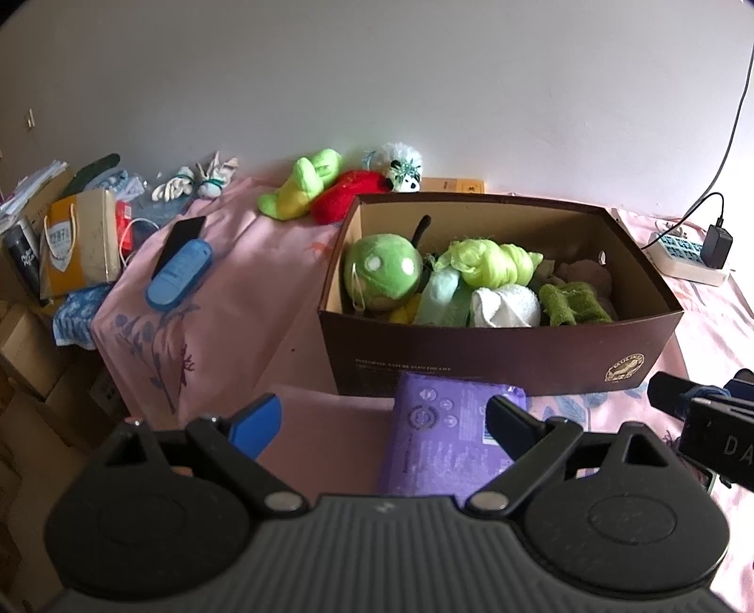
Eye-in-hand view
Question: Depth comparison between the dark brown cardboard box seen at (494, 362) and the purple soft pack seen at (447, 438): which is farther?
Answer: The dark brown cardboard box

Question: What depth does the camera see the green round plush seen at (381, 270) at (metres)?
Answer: 0.316 metres

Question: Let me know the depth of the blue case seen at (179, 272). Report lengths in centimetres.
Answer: 47.1 centimetres

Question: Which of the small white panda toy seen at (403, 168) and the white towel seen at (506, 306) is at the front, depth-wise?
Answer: The white towel

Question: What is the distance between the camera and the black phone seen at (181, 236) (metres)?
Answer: 0.571 metres

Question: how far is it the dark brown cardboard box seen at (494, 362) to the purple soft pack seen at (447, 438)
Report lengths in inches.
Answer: 2.9 inches

